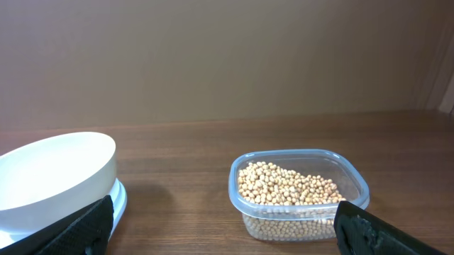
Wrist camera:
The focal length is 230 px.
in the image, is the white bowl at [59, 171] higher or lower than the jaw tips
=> higher
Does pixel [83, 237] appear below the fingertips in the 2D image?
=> yep
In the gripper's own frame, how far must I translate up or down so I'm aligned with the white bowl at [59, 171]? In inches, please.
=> down 5.7 inches
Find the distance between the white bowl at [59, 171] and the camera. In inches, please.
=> 14.3 inches
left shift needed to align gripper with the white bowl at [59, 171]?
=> yep
